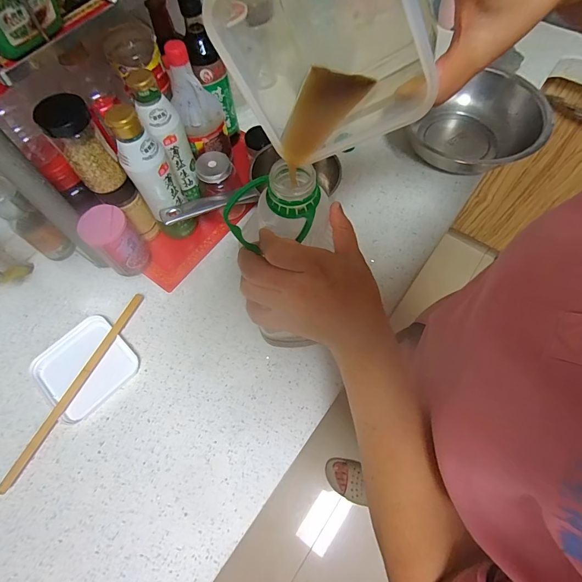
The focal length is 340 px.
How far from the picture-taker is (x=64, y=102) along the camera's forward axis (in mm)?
399

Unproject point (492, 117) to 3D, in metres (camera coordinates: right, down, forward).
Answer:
(0.393, -0.339, 0.672)

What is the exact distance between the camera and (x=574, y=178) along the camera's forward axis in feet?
3.34

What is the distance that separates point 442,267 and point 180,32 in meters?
1.37

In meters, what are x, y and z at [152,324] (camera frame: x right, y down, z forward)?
(-0.215, 0.052, 0.535)

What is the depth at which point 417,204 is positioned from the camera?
0.62 metres

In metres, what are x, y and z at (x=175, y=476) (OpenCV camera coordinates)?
(-0.148, 0.239, 0.444)

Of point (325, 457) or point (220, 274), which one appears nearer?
point (220, 274)

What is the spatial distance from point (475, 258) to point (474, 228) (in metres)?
0.25

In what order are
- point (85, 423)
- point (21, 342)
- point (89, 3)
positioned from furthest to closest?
point (21, 342), point (85, 423), point (89, 3)

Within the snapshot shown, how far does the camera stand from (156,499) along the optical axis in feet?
1.42

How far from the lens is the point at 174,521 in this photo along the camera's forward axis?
422mm

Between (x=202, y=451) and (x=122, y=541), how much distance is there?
130 millimetres

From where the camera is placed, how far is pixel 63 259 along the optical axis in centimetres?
58.5

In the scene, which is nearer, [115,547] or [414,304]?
[115,547]

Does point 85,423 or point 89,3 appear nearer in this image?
point 89,3

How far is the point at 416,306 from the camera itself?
1.54 meters

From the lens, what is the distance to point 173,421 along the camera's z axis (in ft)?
1.55

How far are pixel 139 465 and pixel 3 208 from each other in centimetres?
39.8

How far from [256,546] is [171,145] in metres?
1.13

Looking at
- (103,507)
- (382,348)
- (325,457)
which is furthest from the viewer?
(325,457)

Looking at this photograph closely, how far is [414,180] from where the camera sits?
63.5cm

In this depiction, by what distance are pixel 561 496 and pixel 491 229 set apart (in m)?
1.35
